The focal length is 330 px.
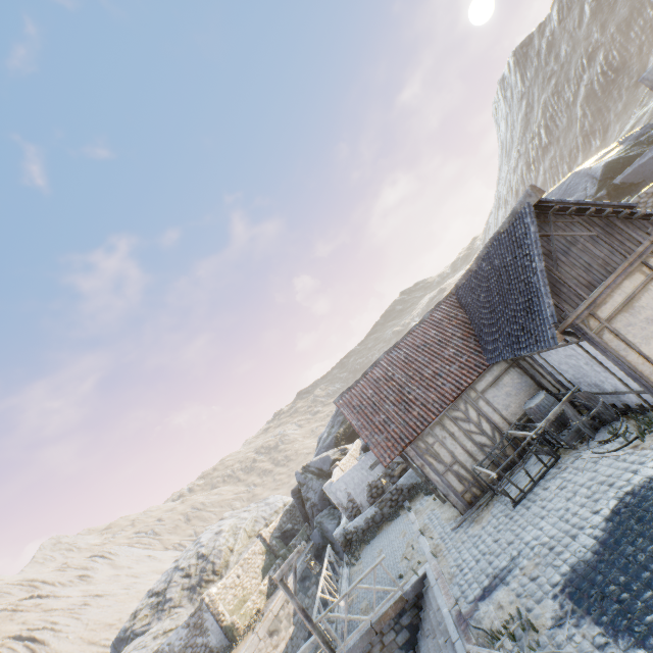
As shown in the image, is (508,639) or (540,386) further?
(540,386)

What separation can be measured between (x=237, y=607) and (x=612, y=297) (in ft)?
87.3

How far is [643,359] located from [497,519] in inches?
230

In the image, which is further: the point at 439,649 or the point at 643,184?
the point at 643,184

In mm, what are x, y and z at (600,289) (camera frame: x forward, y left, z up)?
(8367, -7021, 954)

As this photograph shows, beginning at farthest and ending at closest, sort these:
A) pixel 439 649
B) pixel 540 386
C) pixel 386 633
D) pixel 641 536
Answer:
pixel 540 386
pixel 386 633
pixel 439 649
pixel 641 536

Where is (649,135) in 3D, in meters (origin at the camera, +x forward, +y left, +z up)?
(21.16, -20.92, 12.40)

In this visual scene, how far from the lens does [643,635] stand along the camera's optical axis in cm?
476

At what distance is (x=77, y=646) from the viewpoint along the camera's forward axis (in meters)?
40.7

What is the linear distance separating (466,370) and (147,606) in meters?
34.4

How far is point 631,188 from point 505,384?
17504 mm

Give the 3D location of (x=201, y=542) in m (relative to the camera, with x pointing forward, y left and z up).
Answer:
(32.84, 12.57, -21.71)

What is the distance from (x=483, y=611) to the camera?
733 cm

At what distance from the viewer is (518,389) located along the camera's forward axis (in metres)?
11.9

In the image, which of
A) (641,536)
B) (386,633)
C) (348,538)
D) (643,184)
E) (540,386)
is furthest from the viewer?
(643,184)

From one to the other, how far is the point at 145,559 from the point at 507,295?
96563 mm

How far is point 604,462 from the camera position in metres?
8.17

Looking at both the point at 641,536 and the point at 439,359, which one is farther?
the point at 439,359

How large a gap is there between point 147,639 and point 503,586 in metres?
27.5

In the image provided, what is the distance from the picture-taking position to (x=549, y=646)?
5.64 meters

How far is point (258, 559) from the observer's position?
2453cm

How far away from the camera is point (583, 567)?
6332mm

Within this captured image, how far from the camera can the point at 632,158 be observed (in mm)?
21031
